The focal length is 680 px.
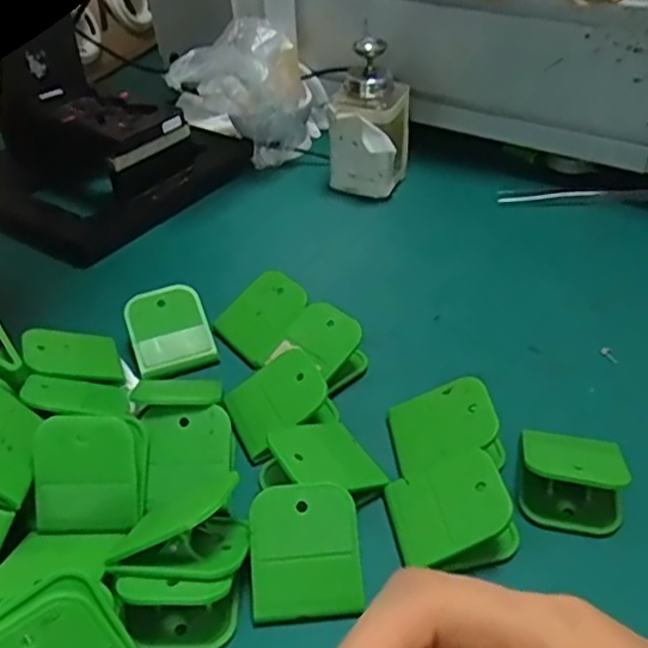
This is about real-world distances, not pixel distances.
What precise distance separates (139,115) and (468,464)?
1.280ft

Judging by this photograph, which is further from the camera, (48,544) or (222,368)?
(222,368)

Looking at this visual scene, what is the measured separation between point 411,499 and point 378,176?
297 millimetres

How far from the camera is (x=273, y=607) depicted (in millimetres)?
291

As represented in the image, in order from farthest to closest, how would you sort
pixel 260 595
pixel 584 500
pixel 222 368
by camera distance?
1. pixel 222 368
2. pixel 584 500
3. pixel 260 595

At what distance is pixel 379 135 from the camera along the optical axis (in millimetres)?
517

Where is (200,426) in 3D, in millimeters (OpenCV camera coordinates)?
(-63, 52, 346)

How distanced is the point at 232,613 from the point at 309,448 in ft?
0.27

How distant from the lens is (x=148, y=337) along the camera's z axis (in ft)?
1.35

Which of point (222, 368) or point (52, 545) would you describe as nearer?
point (52, 545)

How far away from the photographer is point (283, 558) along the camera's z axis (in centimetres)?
29.8

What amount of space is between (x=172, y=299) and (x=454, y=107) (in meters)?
0.31

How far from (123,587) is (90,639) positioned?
32 millimetres

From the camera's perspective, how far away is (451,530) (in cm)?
30.3

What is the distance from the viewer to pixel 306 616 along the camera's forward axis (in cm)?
29.2

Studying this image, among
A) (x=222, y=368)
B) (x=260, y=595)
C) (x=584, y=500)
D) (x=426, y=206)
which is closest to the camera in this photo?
(x=260, y=595)

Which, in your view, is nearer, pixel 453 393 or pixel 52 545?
pixel 52 545

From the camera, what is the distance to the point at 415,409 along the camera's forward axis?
364mm

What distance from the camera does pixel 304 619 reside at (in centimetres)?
29.2

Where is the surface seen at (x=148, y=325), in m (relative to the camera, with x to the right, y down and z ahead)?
(-0.106, 0.001, 0.415)

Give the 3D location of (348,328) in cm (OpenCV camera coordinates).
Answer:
(1.4, 0.2, 39.3)

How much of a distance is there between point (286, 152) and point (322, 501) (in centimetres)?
38.5

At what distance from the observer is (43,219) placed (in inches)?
20.41
